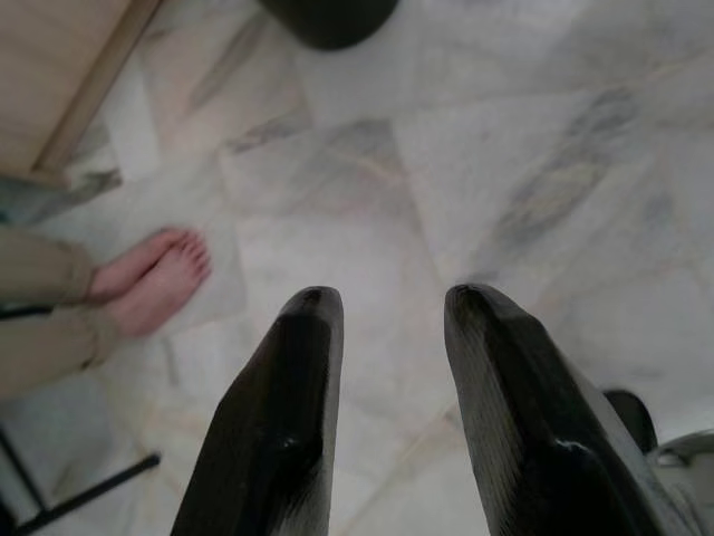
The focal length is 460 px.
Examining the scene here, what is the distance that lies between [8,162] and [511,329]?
43.00 inches

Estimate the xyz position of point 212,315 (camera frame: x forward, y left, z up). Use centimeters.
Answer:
(82.9, 27.2, -8.7)

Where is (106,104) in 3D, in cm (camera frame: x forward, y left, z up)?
(95.6, 54.0, 34.8)

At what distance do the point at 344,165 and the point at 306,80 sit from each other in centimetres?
18.9

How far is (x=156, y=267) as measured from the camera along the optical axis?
0.819m

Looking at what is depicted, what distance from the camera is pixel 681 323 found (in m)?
0.585

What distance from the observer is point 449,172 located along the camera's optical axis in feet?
2.287

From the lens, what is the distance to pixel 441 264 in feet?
2.247

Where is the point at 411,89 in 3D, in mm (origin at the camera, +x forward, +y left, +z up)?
(743, -82, 293)

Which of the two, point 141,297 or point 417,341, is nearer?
point 417,341

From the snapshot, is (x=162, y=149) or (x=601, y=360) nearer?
(x=601, y=360)

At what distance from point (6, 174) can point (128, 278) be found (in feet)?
1.151

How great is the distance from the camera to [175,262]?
0.820 m

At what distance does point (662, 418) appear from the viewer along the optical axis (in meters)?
0.575

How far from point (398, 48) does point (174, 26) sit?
480 mm

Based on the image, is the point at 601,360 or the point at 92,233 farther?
the point at 92,233

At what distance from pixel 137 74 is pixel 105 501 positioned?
85.3 cm

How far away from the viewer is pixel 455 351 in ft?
0.314

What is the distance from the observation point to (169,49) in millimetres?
913

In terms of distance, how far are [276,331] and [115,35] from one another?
102.7 centimetres

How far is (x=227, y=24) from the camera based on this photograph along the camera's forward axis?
876 millimetres
